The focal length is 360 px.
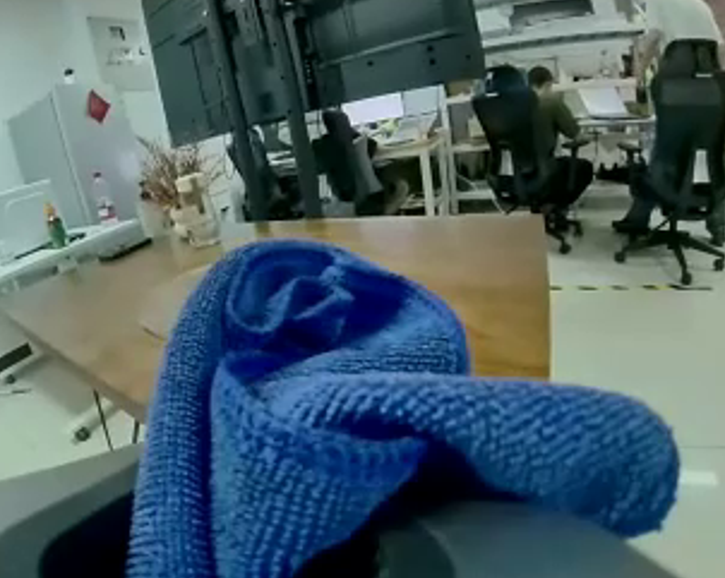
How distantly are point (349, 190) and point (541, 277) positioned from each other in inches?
76.48

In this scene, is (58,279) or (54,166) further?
(54,166)

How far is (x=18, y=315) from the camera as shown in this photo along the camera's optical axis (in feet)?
1.581

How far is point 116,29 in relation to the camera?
1.802 meters

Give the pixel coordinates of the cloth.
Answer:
(308, 428)

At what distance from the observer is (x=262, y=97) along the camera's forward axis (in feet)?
3.277

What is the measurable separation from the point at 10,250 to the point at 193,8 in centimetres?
107.7

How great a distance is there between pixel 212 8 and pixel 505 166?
2.064 m

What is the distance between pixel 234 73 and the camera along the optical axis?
0.925 m

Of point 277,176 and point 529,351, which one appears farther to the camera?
point 277,176

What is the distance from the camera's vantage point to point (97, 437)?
3.685 feet

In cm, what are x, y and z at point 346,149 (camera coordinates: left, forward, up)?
(6.3, 212.6, 82.5)

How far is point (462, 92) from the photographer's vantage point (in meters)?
3.117

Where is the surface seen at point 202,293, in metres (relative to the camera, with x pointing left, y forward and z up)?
(0.042, 0.091, -0.002)

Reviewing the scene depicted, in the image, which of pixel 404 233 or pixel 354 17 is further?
pixel 354 17

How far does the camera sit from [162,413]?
6.5 cm

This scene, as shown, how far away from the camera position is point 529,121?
6.948 ft

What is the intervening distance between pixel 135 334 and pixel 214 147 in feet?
9.884
